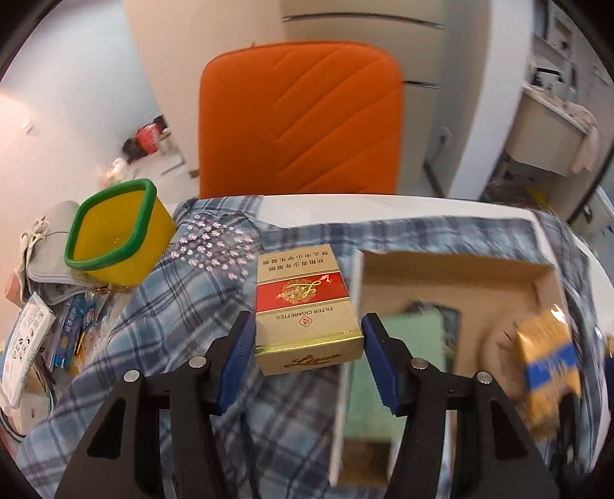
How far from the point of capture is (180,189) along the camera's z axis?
1.534 metres

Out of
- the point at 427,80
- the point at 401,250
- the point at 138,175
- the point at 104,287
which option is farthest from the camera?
the point at 138,175

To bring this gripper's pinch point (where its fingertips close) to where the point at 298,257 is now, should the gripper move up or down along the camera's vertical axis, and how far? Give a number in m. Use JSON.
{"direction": "up", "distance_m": 0.034}

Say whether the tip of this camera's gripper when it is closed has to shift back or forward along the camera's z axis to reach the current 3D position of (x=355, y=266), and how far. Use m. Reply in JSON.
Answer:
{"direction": "forward", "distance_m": 0.048}

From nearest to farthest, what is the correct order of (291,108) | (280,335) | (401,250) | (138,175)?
(280,335), (401,250), (291,108), (138,175)

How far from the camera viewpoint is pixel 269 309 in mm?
125

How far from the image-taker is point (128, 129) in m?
1.861

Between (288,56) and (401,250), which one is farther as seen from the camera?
(288,56)

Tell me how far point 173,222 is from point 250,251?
0.356 ft

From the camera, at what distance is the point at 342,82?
0.226 m

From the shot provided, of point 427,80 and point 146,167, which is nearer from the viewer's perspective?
point 427,80

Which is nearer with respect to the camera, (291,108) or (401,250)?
(401,250)

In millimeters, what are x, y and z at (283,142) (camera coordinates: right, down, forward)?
(-33, -169, 323)

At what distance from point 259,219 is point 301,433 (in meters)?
0.224

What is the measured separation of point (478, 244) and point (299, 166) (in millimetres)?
273

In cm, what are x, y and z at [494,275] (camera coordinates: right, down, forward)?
(19.5, 1.9, 18.5)

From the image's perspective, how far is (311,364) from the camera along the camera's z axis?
117mm

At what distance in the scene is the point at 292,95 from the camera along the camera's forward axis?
0.868 feet

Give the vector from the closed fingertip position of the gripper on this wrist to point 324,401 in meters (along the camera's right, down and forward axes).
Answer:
(0.015, 0.084, 0.036)

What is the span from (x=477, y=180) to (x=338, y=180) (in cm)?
115.0

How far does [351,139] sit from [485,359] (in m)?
0.285

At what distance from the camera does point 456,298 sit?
19.1 centimetres

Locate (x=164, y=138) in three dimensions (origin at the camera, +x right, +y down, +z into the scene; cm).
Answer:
(-135.4, -112.6, 174.8)

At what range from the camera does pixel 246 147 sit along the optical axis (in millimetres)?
353

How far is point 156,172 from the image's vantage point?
175.6 centimetres

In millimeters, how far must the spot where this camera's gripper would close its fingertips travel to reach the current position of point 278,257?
45

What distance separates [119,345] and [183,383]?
143 millimetres
